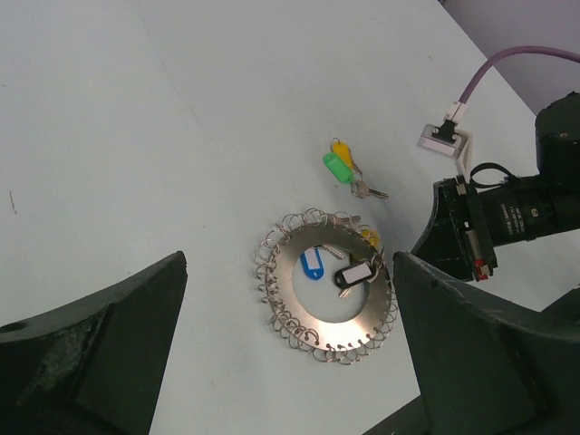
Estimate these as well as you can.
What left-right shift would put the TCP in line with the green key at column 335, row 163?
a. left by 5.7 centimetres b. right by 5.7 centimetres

b. right by 5.7 centimetres

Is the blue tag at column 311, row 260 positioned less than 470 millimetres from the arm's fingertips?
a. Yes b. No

a. Yes

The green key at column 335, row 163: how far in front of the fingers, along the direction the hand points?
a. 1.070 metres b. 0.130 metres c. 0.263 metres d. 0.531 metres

c. 0.263 metres

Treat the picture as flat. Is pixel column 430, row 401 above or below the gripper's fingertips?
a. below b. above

a. below

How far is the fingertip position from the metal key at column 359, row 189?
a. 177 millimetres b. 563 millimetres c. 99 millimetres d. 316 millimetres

d. 316 millimetres

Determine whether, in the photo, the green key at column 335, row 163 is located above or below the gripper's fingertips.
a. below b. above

b. above

